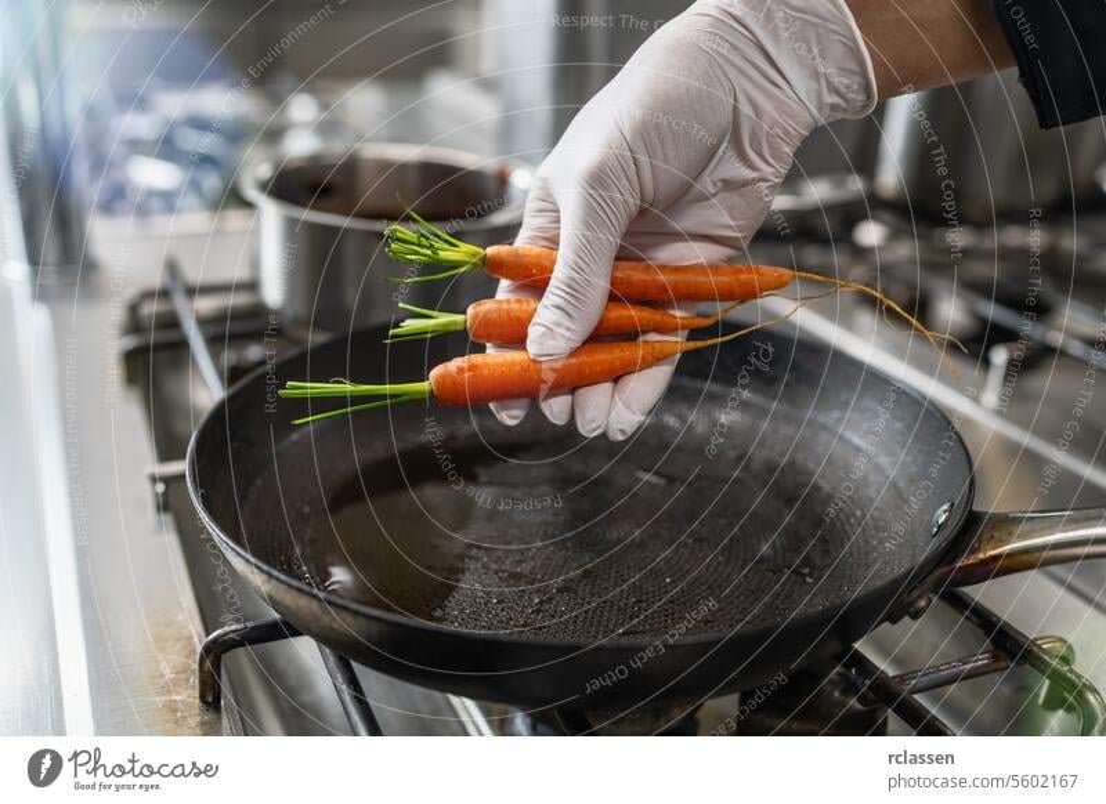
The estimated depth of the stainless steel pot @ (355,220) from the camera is 1027 millimeters.
